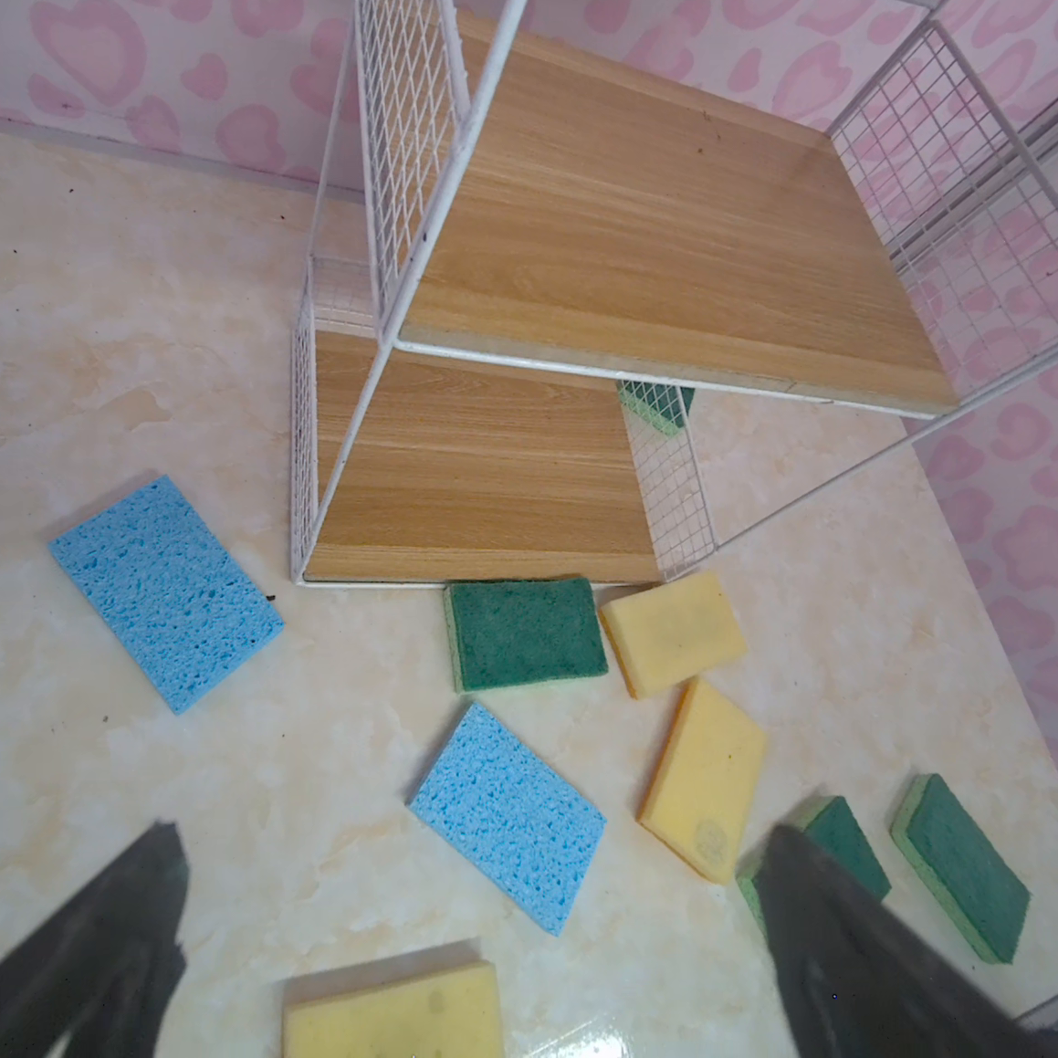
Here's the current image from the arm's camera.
* **less depth (the blue sponge at pixel column 171, row 591 vs the pale yellow sponge at pixel column 669, row 626):** the blue sponge
* **dist the pale yellow sponge at pixel column 669, row 626 to the blue sponge at pixel column 171, row 591:** 35.9 cm
* **the blue sponge at pixel column 171, row 591 tip-to-tip length:** 12.0 cm
